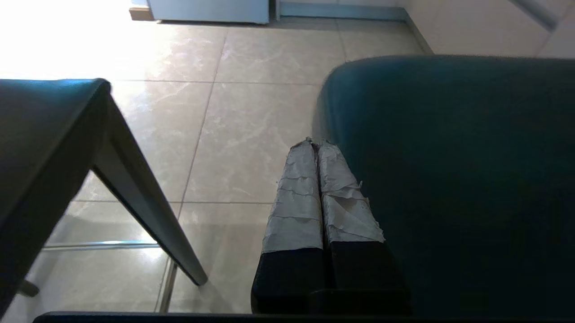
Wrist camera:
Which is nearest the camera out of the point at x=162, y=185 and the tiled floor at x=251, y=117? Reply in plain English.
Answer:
The point at x=162, y=185 is closer to the camera.
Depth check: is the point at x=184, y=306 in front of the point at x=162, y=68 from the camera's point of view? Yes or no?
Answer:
yes
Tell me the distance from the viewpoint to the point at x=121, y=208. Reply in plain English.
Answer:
I'd estimate 84.9 centimeters.
